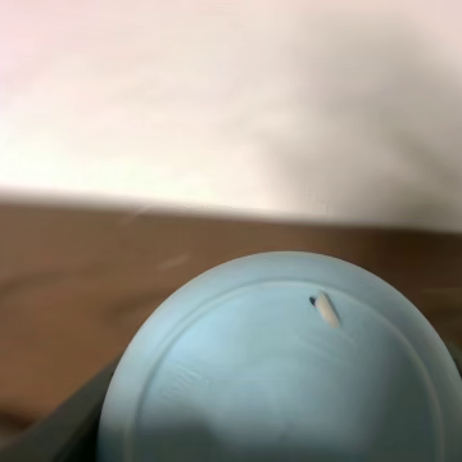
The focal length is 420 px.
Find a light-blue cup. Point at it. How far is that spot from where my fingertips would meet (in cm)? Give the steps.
Where the fingertips would meet: at (294, 382), depth ≈ 9.5 cm
Light-blue cup: at (252, 384), depth ≈ 6.6 cm
Ahead = object depth - fingertip depth = 6.6 - 9.5 = -2.9 cm
Right of the fingertips ≈ -0.7 cm
Down from the fingertips ≈ -1.0 cm
Distance = sqrt(ahead^2 + right^2 + down^2) = sqrt((-2.9)^2 + (-0.7)^2 + (-1.0)^2) = 3.1 cm
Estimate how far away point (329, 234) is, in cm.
37.2
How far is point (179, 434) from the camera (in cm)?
6.4
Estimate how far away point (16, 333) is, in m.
0.343
